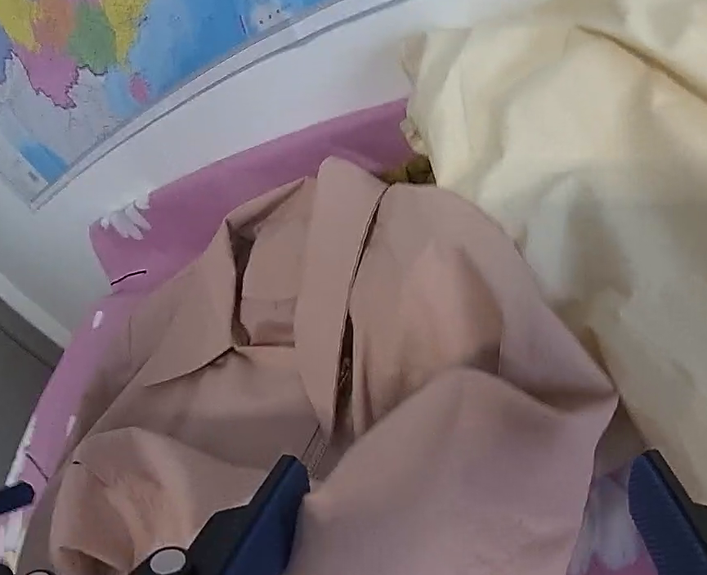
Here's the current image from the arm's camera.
<question>Could you figure out which of the point at column 400, row 101 and the point at column 516, row 167 is farther away? Answer in a sentence.</question>
<answer>Of the point at column 400, row 101 and the point at column 516, row 167, the more distant from the viewpoint is the point at column 400, row 101.</answer>
<question>The point at column 656, row 362: more than 0.05 m from the lens or not? (Y/N)</question>
<answer>Y</answer>
<question>Which one is more distant from the lens: the point at column 93, row 366 or the point at column 125, row 418? Answer in a sentence.</question>
<answer>Looking at the point at column 93, row 366 and the point at column 125, row 418, the one further back is the point at column 93, row 366.</answer>
